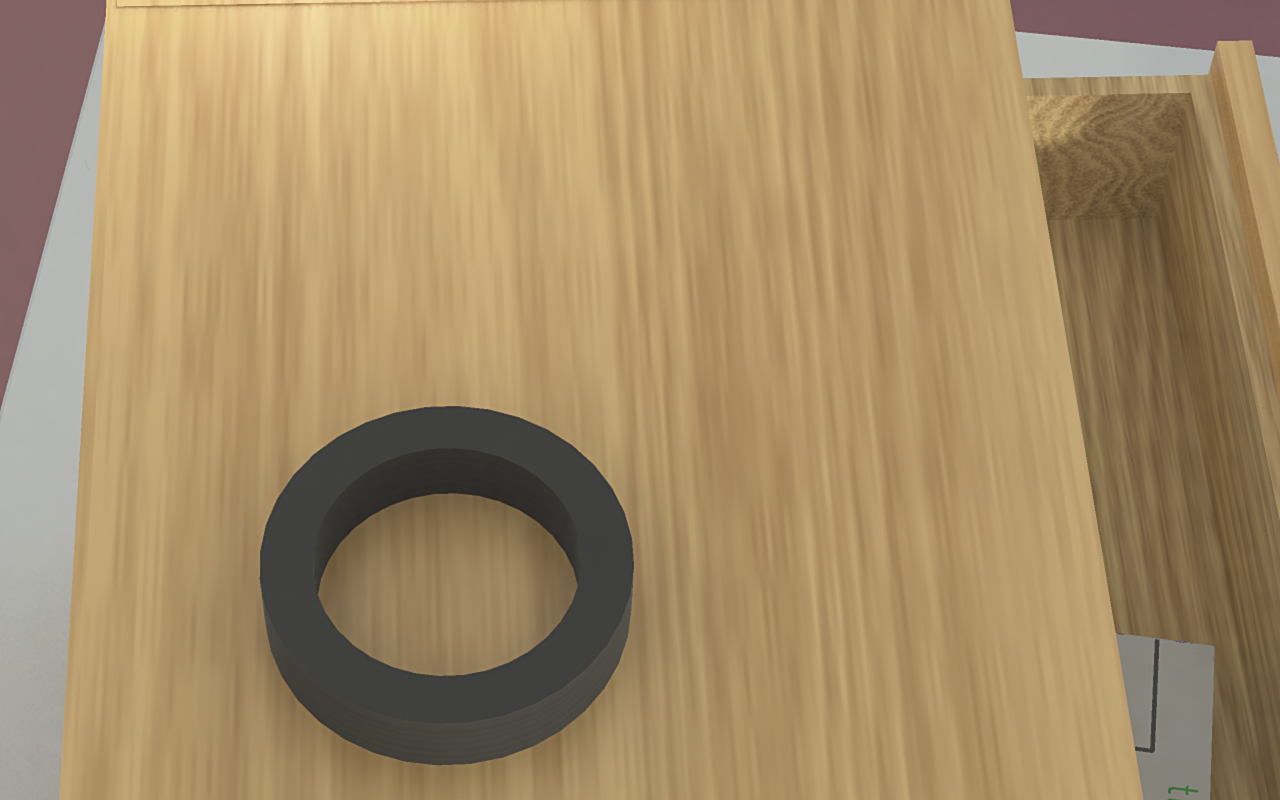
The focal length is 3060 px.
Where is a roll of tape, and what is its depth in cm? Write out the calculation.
Location: (449, 703)
Endpoints: (260, 585), (632, 585)
Span in pixels = 632 − 260 = 372 px
Actual span ≈ 10.5 cm
Depth = focal length × actual span / span in pixels = 3060 × 10.5 / 372 = 86.4 cm
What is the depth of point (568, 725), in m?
0.86
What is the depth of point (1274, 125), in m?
1.44
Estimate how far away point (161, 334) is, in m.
0.94
